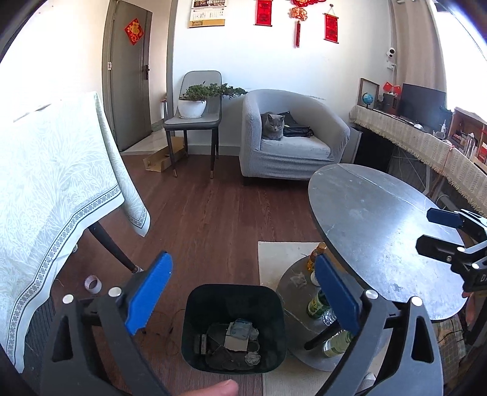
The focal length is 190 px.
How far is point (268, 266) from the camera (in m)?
0.799
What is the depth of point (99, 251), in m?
0.755
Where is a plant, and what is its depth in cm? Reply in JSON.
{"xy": [195, 92], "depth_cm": 109.2}
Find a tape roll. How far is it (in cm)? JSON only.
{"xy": [92, 282], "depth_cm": 57.8}
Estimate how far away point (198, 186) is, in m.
1.310
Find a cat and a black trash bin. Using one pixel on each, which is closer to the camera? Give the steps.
Cat: at (273, 122), depth ≈ 101.4 cm
Black trash bin: at (210, 304), depth ≈ 47.2 cm
Compare the depths: 47.2 < 101.4
Answer: black trash bin
